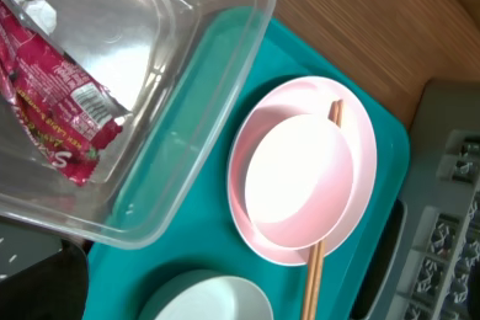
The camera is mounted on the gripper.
**Straight-line distance, gripper fingertips to the red wrapper at (63, 104) (centimeters)?**
22.7cm

**Does the bowl at (300, 168) appear on the left or right relative to the tool tip?**
right

**Would the gripper still be short of the bowl at (300, 168) after advancing 12cm in the direction it points?**
yes

